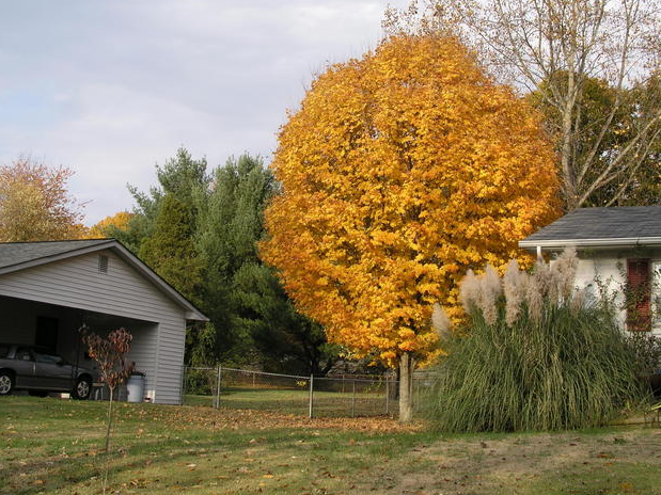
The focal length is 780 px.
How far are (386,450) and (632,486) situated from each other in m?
3.51

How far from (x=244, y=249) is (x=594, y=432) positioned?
29404 millimetres

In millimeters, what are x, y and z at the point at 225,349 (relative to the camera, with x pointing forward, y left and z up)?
(32880, 4402, -4290)

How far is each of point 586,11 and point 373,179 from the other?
1252cm

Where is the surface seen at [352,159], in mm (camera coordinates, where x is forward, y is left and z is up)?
(18586, -532, 2092)

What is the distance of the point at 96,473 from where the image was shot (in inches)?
363

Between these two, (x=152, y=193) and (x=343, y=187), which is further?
(x=152, y=193)

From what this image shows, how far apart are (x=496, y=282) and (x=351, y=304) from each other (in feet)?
18.5

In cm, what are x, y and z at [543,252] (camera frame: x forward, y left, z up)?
(1817, -493, -11)

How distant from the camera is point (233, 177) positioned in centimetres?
4415

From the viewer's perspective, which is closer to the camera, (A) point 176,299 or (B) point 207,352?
(A) point 176,299

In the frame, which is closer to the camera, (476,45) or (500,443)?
(500,443)

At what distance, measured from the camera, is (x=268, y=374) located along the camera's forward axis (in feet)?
70.6

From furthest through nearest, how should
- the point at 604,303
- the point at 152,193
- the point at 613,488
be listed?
the point at 152,193 > the point at 604,303 > the point at 613,488

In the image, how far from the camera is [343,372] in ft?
144

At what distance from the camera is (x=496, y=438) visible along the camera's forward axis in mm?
11399

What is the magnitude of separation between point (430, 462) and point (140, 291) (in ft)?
48.5

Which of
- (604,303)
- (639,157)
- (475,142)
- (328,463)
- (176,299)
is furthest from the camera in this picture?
(639,157)

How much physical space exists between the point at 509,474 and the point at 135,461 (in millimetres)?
4611

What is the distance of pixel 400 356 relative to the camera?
20.4m

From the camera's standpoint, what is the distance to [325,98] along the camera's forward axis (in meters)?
19.4

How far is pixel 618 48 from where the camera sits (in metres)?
26.4

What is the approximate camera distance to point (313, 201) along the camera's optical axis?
1866cm
